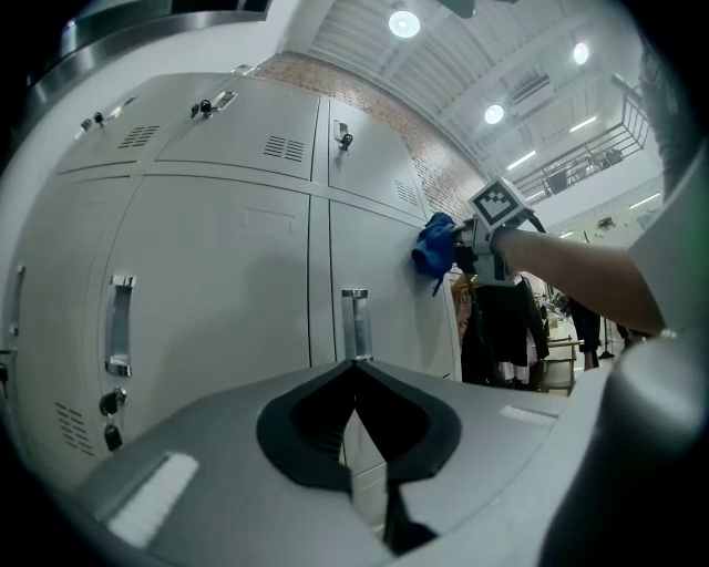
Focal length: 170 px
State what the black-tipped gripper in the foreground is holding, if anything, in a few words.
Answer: nothing; it looks empty
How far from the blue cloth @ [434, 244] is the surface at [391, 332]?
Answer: Looks like 178mm.
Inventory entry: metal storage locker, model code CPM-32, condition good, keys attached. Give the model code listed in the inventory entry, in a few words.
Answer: CPM-32
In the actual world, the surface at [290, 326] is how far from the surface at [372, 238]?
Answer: About 189mm, straight-line.
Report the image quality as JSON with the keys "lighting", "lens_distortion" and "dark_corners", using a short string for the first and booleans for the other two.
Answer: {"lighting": "bright indoor ceiling lights", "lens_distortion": true, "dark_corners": true}
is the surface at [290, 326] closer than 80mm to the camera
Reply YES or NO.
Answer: NO.
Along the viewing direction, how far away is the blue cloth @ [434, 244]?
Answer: I'd say 287mm.
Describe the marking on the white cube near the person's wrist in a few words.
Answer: black-and-white square fiducial pattern
